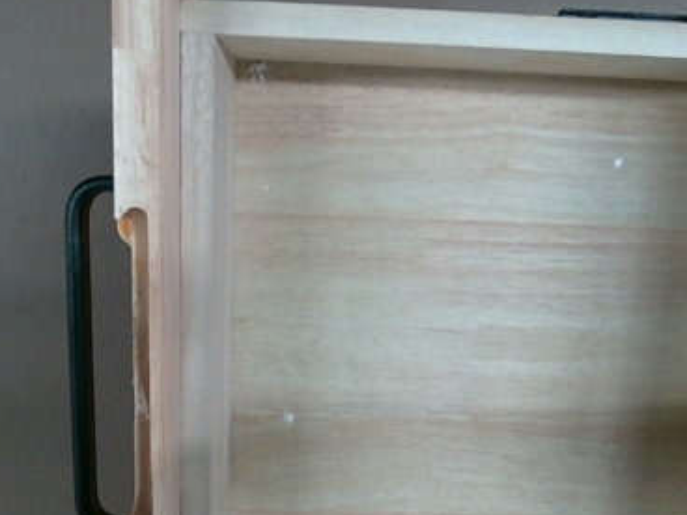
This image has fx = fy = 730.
The estimated depth of the surface at 646,323 from the camera is 37.4 cm.
The estimated depth of the black bar handle at pixel 81,361 from the camera is 31.5 cm.
The estimated depth of the surface at 516,125 from the camera is 35.9 cm.
The estimated depth of the surface at 491,196 from the camera is 36.3 cm.
The estimated depth of the surface at 391,334 from the camera is 37.2 cm.
The estimated depth of the surface at 10,181 from the camera is 57.0 cm.
